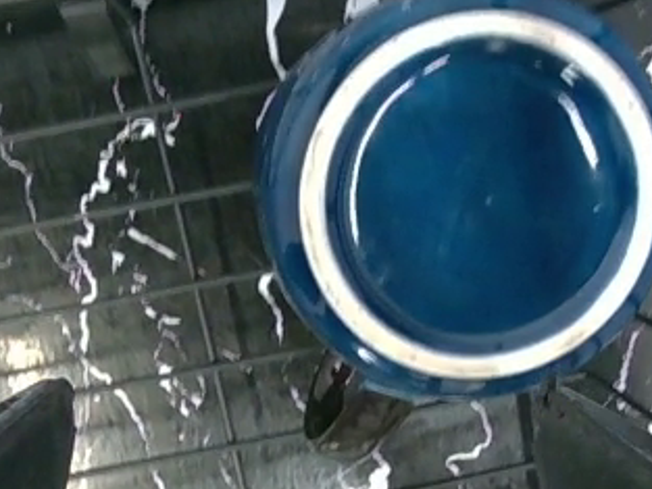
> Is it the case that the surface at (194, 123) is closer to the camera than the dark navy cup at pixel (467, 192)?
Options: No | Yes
No
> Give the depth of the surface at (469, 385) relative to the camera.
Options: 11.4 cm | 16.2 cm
16.2 cm
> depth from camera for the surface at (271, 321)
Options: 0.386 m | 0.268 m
0.268 m
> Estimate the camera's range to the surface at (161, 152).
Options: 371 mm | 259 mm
259 mm
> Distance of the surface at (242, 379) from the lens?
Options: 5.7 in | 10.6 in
10.6 in
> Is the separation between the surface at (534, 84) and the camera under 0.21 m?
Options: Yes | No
Yes
